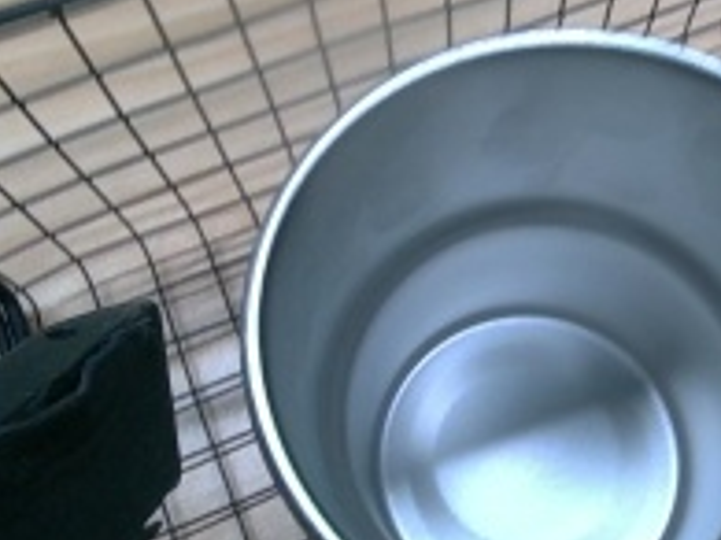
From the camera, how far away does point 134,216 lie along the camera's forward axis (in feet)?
0.66

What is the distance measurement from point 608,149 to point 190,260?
10.8 centimetres

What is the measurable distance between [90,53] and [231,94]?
0.135 ft

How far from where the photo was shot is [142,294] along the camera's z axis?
7.64 inches

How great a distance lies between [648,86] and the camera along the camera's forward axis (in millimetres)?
109

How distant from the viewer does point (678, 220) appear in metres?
0.12

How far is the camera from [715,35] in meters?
0.20

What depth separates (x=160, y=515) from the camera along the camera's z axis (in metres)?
0.17

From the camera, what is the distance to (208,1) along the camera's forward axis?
0.23m

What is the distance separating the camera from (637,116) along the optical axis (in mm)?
114

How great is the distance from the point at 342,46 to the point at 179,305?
0.08 m

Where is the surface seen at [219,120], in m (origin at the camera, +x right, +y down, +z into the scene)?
(-0.034, -0.038, 0.210)

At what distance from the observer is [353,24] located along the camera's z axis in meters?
0.22

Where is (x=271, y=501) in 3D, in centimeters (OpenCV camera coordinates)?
(-1.8, 4.8, 16.9)

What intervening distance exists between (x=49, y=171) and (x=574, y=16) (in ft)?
0.46

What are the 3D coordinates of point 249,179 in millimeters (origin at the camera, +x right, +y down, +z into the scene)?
(-26, -22, 201)
